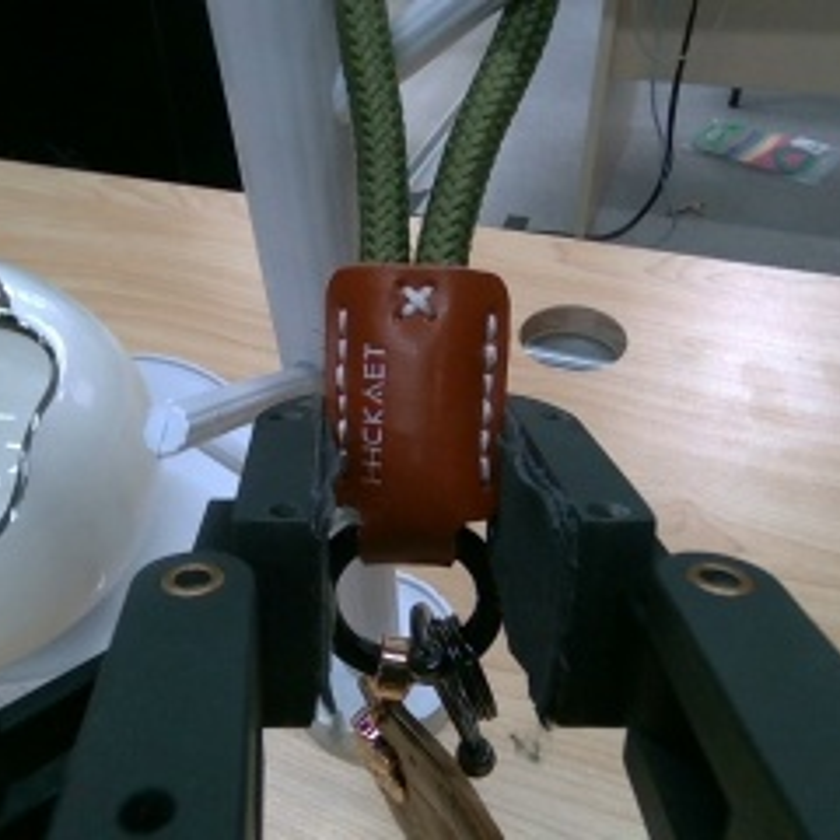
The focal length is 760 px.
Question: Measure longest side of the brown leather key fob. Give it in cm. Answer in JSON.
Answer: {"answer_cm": 3.6}

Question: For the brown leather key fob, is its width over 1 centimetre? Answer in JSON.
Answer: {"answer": true}

